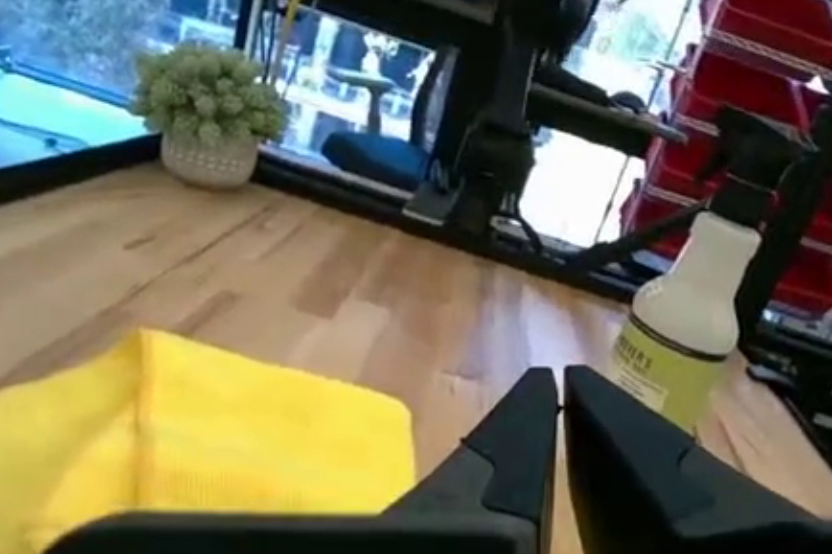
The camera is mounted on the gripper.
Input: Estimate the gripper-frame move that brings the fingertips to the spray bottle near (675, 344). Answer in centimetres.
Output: right by 10 cm, down by 11 cm and forward by 25 cm
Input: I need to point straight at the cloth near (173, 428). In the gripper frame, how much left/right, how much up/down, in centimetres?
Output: left by 19 cm and down by 13 cm
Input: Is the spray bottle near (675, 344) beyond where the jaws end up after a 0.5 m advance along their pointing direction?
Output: nope
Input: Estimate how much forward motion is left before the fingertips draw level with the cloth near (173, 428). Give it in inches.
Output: 8 in
